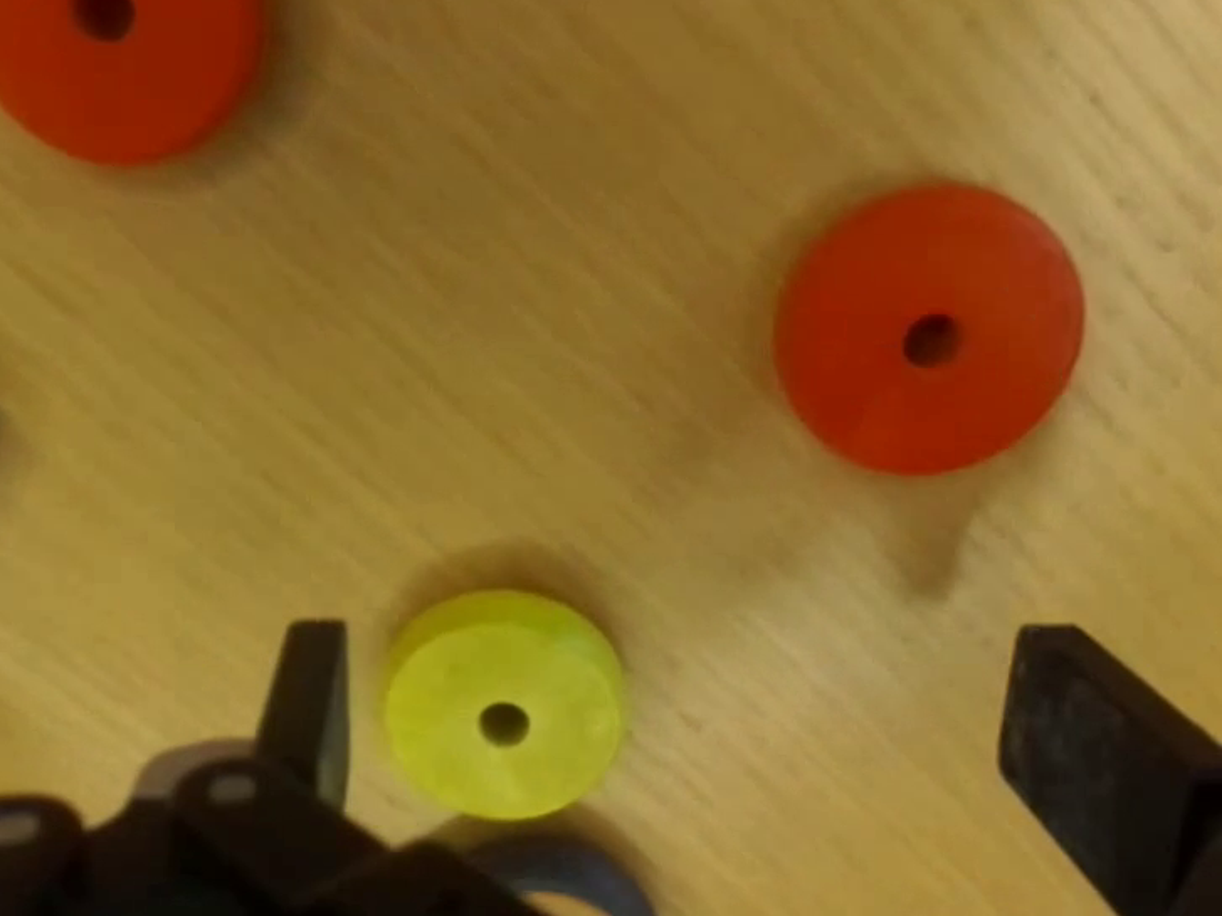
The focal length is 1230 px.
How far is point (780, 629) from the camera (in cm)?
18.4
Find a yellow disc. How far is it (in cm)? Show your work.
Position in the image: (506, 668)
Opposite edges: (385, 705), (622, 705)
Span in pixels = 622 - 385 = 237 px
Actual span ≈ 3.5 cm
Distance = focal length * actual span / span in pixels = 1230 * 3.5 / 237 = 18.2 cm
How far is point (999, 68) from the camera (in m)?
0.15
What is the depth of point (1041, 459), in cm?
17.0
